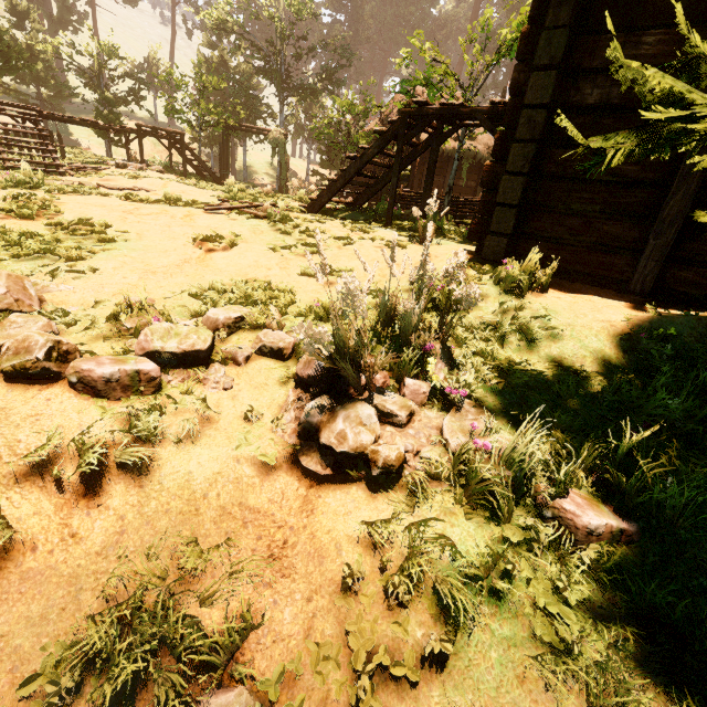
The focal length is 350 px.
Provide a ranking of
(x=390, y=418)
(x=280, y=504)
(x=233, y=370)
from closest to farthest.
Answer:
(x=280, y=504) < (x=390, y=418) < (x=233, y=370)

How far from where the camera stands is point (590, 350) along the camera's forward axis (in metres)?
3.41

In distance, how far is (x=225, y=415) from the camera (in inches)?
112

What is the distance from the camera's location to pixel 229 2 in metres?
24.9

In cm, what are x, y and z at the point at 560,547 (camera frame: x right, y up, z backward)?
(128, -120, -219)

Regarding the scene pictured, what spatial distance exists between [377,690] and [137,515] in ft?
5.41

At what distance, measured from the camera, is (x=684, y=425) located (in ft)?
8.66

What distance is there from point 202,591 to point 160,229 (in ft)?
18.9

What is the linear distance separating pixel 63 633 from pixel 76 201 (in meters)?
7.52

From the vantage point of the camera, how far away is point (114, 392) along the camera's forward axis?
103 inches

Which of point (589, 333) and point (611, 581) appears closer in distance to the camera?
point (611, 581)

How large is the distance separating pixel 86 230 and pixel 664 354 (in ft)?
24.8

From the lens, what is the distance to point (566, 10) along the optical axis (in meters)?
3.87

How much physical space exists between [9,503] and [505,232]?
548 centimetres

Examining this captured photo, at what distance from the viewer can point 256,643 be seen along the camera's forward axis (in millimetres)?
1816

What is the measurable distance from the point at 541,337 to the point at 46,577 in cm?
417

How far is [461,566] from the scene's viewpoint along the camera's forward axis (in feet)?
6.64

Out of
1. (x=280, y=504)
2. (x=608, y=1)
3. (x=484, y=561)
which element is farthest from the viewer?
(x=608, y=1)

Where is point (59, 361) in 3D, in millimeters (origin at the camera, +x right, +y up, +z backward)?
(-2199, -62, -2641)

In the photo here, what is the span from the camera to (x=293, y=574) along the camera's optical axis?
79.2 inches

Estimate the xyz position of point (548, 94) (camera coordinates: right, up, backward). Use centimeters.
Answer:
(228, 303, -414)

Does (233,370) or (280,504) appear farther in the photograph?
(233,370)

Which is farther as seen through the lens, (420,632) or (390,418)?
(390,418)
